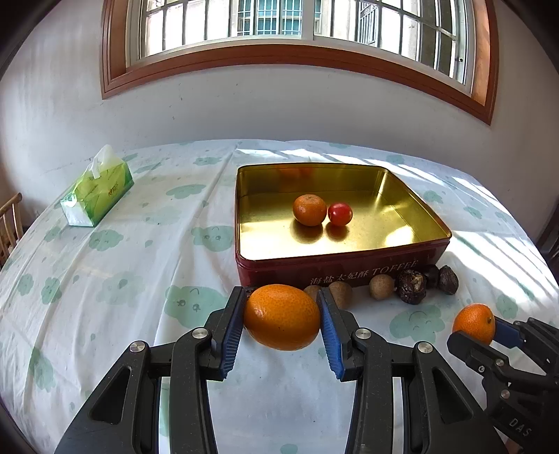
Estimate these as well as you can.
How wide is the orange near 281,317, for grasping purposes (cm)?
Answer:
4.0 centimetres
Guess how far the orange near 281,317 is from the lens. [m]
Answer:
0.097 metres
